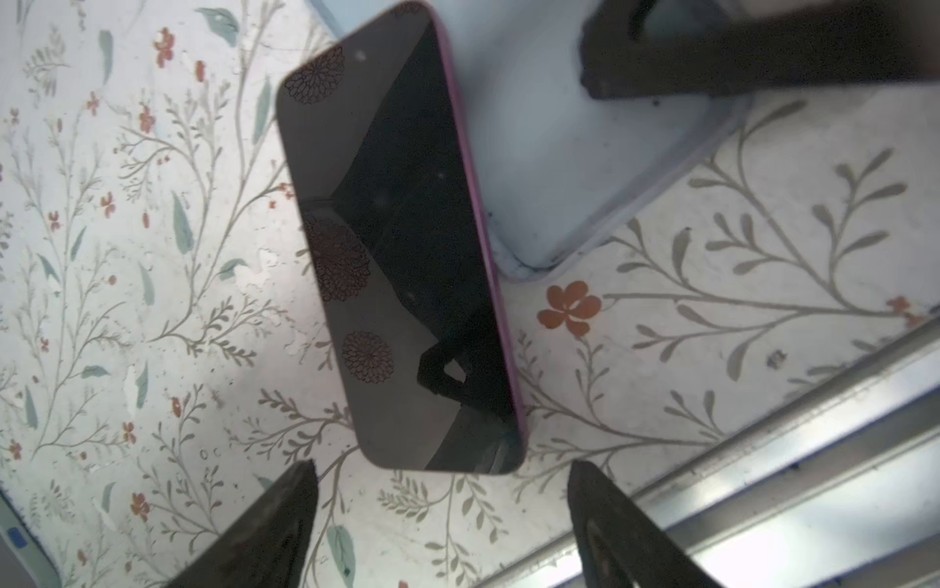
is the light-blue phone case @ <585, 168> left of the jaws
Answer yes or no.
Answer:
No
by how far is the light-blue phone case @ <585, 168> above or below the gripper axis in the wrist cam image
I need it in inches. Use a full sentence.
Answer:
In the gripper frame, the vertical correction needed to align with the light-blue phone case @ <585, 168> is 2.9 inches up.
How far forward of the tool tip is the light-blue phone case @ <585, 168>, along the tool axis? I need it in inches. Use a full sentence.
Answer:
The fingertips would draw even with the light-blue phone case @ <585, 168> after a forward move of 1.8 inches.
